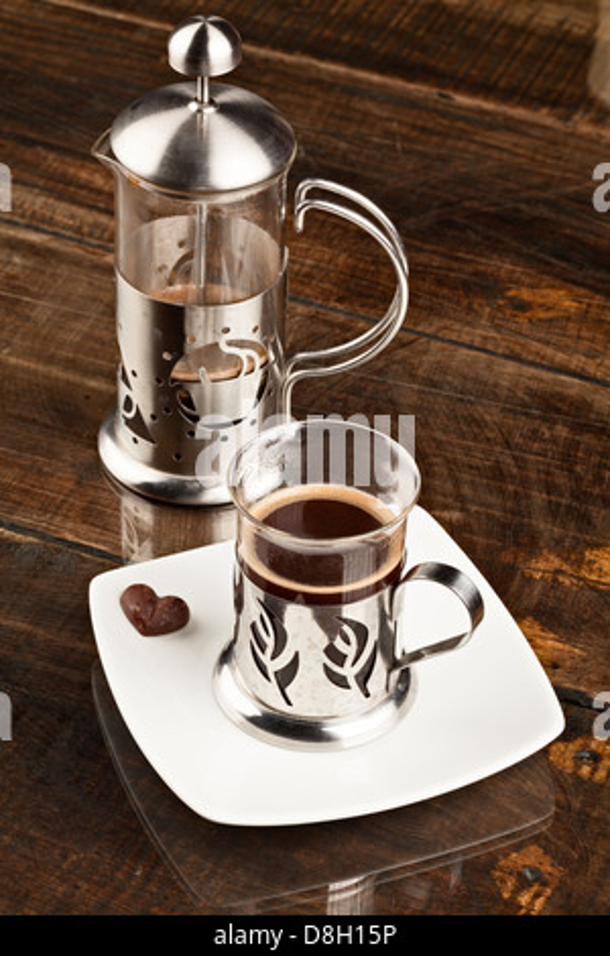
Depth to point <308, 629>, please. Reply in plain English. The depth is 33.7 inches.
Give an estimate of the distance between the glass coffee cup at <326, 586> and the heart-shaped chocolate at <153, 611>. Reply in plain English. Approximately 3.3 inches.
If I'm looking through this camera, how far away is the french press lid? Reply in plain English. 36.6 inches, roughly.
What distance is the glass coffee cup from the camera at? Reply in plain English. The glass coffee cup sits about 33.4 inches away.
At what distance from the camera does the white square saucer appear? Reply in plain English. Depth: 33.7 inches.
